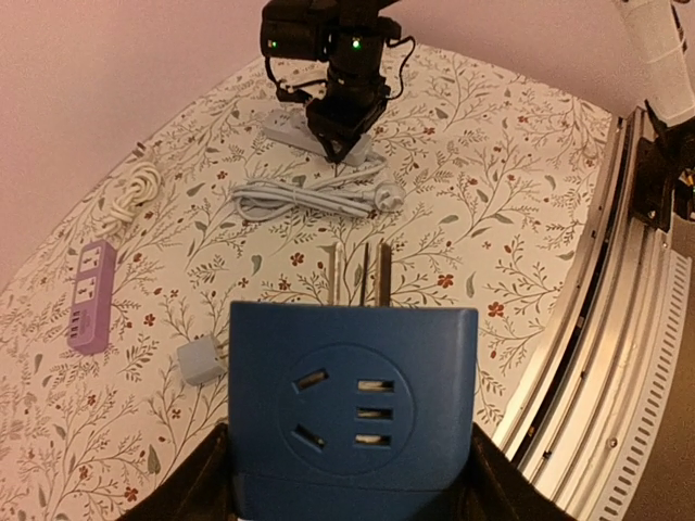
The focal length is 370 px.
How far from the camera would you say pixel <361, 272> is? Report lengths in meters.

0.407m

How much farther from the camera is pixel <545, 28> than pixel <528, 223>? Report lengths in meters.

0.127m

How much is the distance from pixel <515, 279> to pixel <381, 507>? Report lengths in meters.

0.358m

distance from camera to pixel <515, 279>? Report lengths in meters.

0.379m

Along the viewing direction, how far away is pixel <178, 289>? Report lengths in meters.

0.422m

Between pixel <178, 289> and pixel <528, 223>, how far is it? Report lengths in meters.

0.436m

